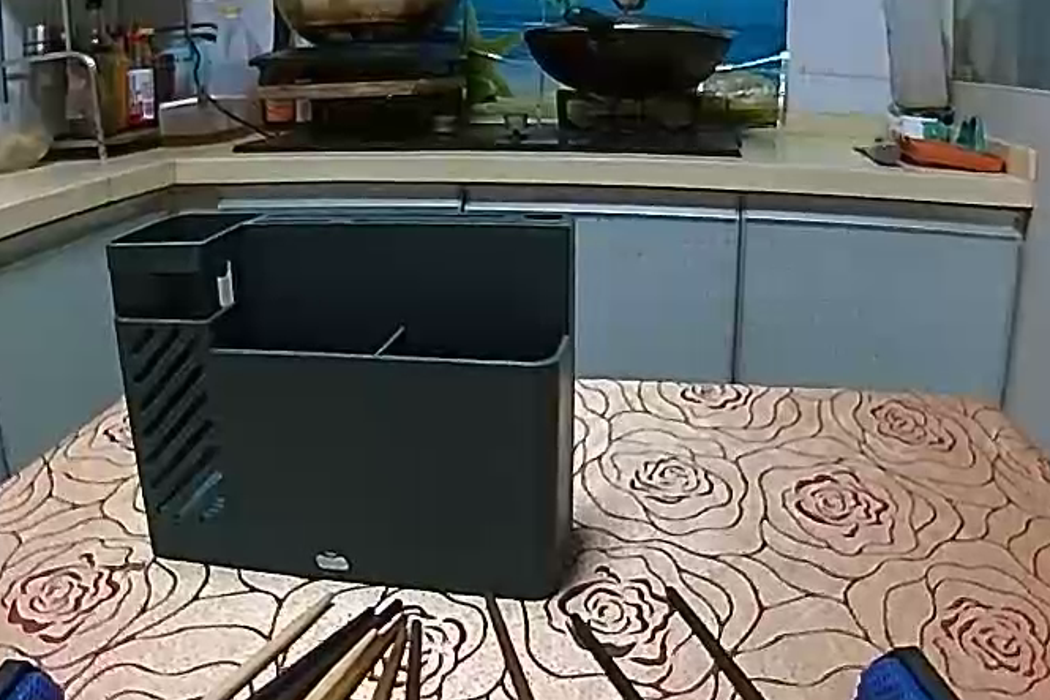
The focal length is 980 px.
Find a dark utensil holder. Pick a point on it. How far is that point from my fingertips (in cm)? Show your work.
Where the fingertips would meet: at (470, 666), depth ~ 12.9 cm
Dark utensil holder: at (378, 454), depth ~ 42.5 cm
Ahead = object depth - fingertip depth = 42.5 - 12.9 = 29.6 cm
Right of the fingertips ~ -3.8 cm
Down from the fingertips ~ -1.2 cm
Distance = sqrt(ahead**2 + right**2 + down**2) = sqrt(29.6**2 + (-3.8)**2 + (-1.2)**2) = 29.9 cm
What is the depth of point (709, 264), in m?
1.21
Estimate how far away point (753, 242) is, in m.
1.19
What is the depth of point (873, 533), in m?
0.48
